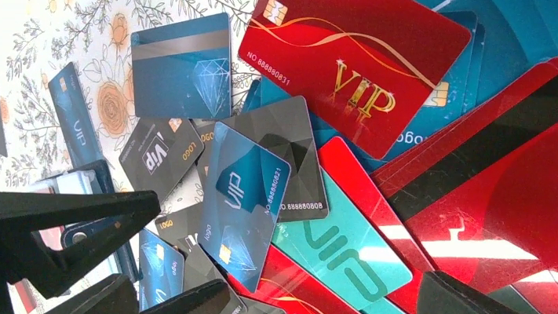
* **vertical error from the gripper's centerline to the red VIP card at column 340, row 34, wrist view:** up 63 mm
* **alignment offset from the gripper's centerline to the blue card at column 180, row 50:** left 59 mm, up 51 mm
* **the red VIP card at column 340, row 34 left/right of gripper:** right
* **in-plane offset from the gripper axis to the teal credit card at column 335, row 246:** right 24 mm, down 24 mm
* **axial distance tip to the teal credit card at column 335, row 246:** 52 mm
